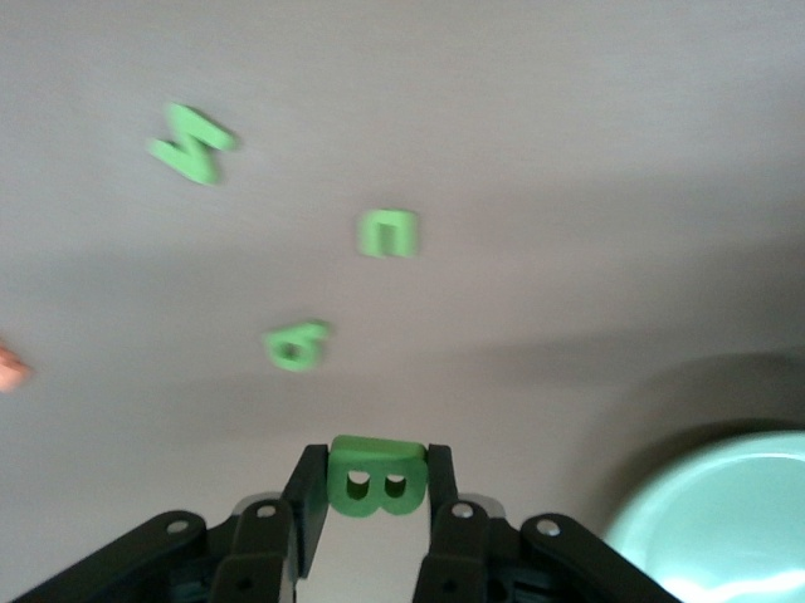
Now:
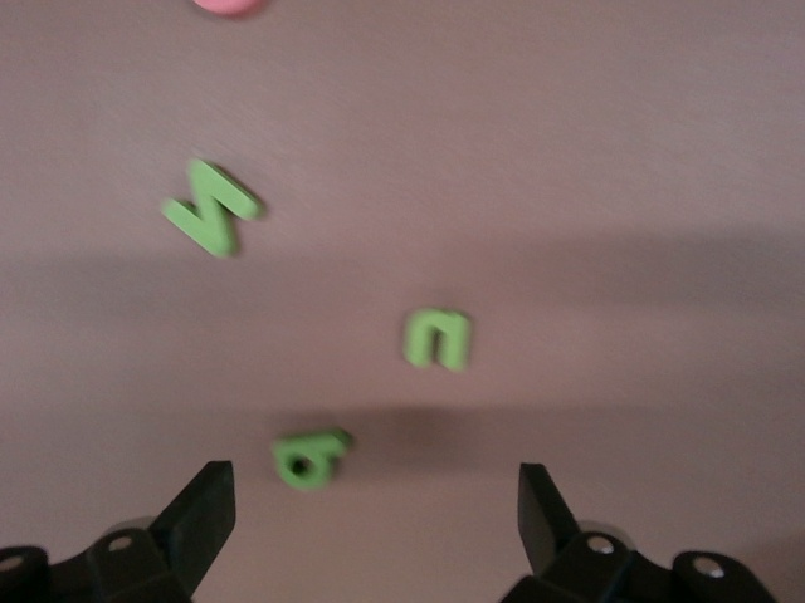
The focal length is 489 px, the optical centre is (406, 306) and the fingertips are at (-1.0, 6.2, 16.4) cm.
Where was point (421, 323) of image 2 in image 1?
[373, 222]
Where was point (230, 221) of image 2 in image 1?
[208, 154]
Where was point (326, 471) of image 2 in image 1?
[312, 353]
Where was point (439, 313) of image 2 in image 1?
[388, 212]
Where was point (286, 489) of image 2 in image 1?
[281, 372]
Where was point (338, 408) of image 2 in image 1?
[314, 301]
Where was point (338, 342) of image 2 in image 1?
[308, 245]
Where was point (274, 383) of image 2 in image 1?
[260, 287]
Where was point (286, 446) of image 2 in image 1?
[275, 337]
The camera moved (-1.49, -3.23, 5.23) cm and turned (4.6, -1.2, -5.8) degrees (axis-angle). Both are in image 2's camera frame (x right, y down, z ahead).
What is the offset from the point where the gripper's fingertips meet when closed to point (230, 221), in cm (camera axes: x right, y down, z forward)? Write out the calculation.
In image 1: (208, 154)
Lens distortion: small
Corrected for the turn = (208, 154) rotated by (-4.6, 1.2, 5.8) degrees = (238, 179)
Parallax in y = 179 - 221 = -42 px
Pixels from centre = 179 - 306 = -127 px
Depth = (focal length × move down - pixels from centre × move ahead) / parallax = (489 × (-3.23) - (-127) × 5.23) / (-42) = (-1579.47 - (-664.21)) / (-42) = -915.26 / (-42) = 21.8 cm
Right of the camera = (x - centre x) × depth / focal length = (230 - 406) × 21.8 / 489 = -7.8 cm
Down from the camera = (y - centre y) × depth / focal length = (221 - 306) × 21.8 / 489 = -3.8 cm
Offset = (right, down, depth) - fingertips = (-7.8, -3.8, 21.8) - (-1.0, 6.2, 16.4) = (-6.8, -10.0, 5.4) cm
Would closing now pinch that exact spot? no
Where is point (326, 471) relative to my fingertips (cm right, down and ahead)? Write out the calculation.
In image 1: (312, 353)
Lens distortion: small
Corrected for the turn = (312, 353) rotated by (-4.6, 1.2, 5.8) degrees = (315, 383)
Parallax in y = 383 - 471 = -88 px
Pixels from centre = 383 - 306 = 77 px
Depth = (focal length × move down - pixels from centre × move ahead) / parallax = (489 × (-3.23) - 77 × 5.23) / (-88) = (-1579.47 - 402.71) / (-88) = -1982.18 / (-88) = 22.5 cm
Right of the camera = (x - centre x) × depth / focal length = (326 - 406) × 22.5 / 489 = -3.7 cm
Down from the camera = (y - centre y) × depth / focal length = (471 - 306) × 22.5 / 489 = 7.6 cm
Offset = (right, down, depth) - fingertips = (-3.7, 7.6, 22.5) - (-1.0, 6.2, 16.4) = (-2.7, 1.4, 6.1) cm
Would closing now pinch that exact spot? no
